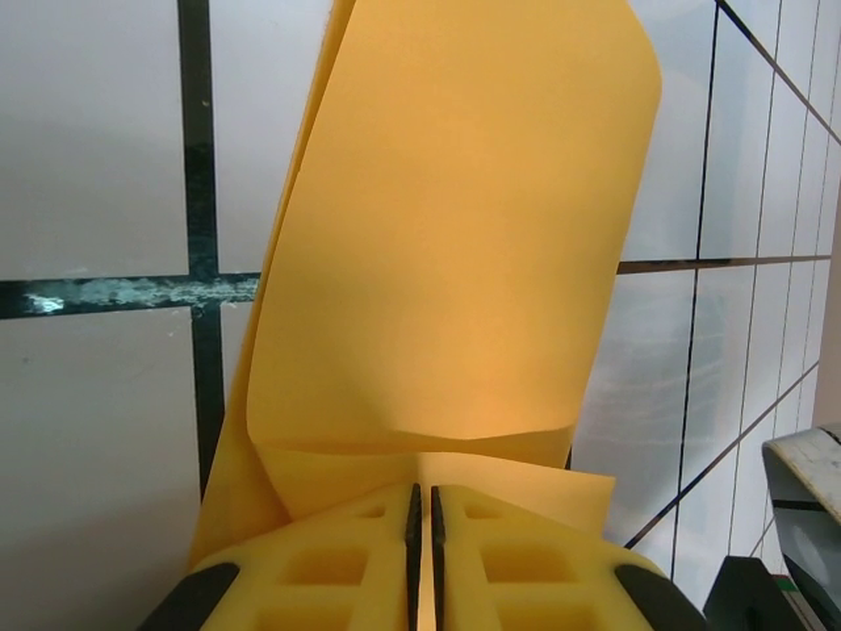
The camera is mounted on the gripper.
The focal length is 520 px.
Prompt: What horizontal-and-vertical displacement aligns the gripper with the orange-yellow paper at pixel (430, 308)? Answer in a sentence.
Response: Centering the claw on the orange-yellow paper means moving it 0.0 in right and 1.2 in up.

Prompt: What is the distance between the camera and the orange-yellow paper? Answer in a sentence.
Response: The z-distance from the camera to the orange-yellow paper is 3.8 in.

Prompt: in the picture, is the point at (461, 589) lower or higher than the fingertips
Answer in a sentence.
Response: In the picture, the point at (461, 589) appears lower than the fingertips.

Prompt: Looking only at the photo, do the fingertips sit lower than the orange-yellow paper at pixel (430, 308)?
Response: Yes.

